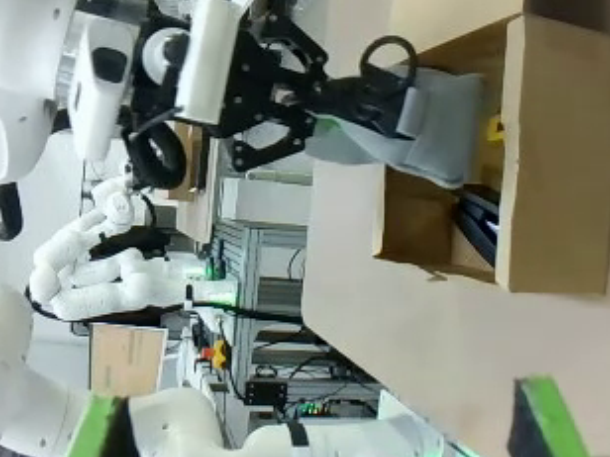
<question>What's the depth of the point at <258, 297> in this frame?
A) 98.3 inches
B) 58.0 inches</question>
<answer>A) 98.3 inches</answer>
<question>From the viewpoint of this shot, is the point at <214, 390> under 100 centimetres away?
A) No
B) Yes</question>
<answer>A) No</answer>
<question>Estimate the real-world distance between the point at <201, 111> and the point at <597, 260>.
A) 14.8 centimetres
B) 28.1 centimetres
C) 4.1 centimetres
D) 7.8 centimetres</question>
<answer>B) 28.1 centimetres</answer>
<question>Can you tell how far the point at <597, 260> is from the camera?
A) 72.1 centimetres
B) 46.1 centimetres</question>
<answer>B) 46.1 centimetres</answer>
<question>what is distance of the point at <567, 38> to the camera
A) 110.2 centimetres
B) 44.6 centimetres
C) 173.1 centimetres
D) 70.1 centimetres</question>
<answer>B) 44.6 centimetres</answer>
